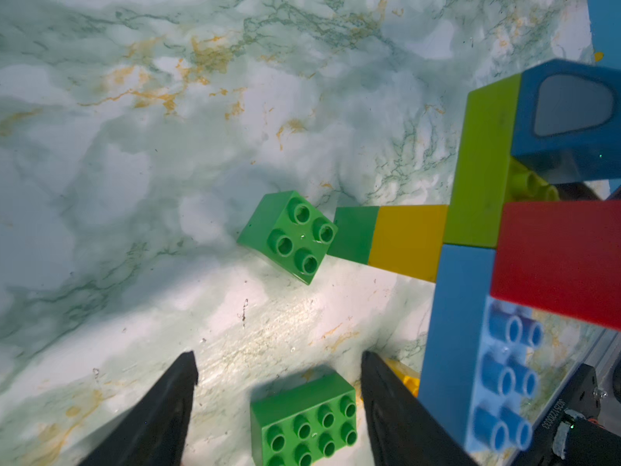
**Question:** Tell me if the green brick at pixel [304, 423] is further right than the fingers. Write 1 for yes and 0 for no.
**Answer:** 1

**Question:** How far apart sideways are the gripper tips and the yellow brick at pixel [410, 227], and in what direction?
**Answer:** 6.2 cm to the right.

**Question:** How far vertically does the yellow brick at pixel [410, 227] sit from the gripper's forward line, in the gripper's own frame?
**Answer:** 3.1 cm up.

**Question:** on the wrist cam picture how far up or down is the green brick at pixel [304, 423] from where the fingers aim
**Answer:** 7.2 cm down.

**Question:** how far forward along the gripper's axis is the green brick at pixel [304, 423] relative to the finger tips
**Answer:** ~1.9 cm.

**Question:** Looking down the gripper's axis, how far ahead of the tips is the yellow brick at pixel [410, 227]?
**Answer:** ~4.2 cm.

